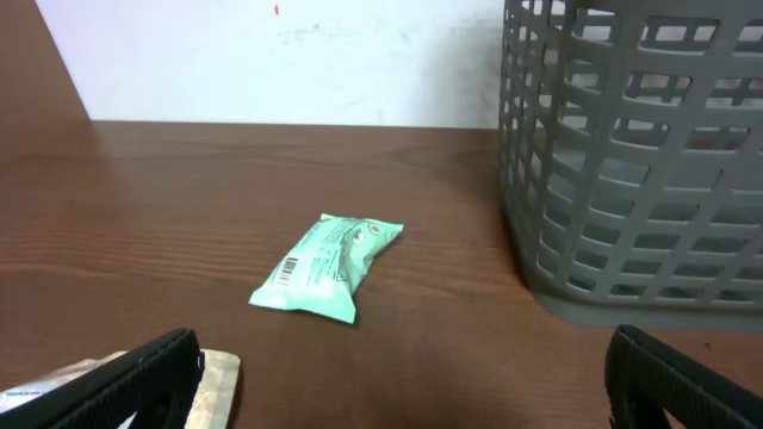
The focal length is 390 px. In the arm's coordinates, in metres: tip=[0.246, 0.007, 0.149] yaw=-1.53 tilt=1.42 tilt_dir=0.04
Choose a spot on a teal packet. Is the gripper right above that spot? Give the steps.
Teal packet: at (314, 280)
Where the gripper would land: below the image
Error right in the image: about -0.053 m
Error up in the image: about 0.153 m
Image right, in the arm's axes = (cos(yaw), sin(yaw)) = (cos(-1.53), sin(-1.53)) = (0.041, -0.999)
Image up, in the arm's axes = (-sin(yaw), cos(yaw)) = (0.999, 0.041)
Move = error right * image right + error up * image up = -0.053 * (0.041, -0.999) + 0.153 * (0.999, 0.041) = (0.151, 0.059) m
Goal = tip + move = (0.246, 0.007) + (0.151, 0.059) = (0.397, 0.066) m
Length of the move = sqrt(0.151^2 + 0.059^2) = 0.162 m
Lined up (within 0.02 m)? 0.162 >= 0.02, so no
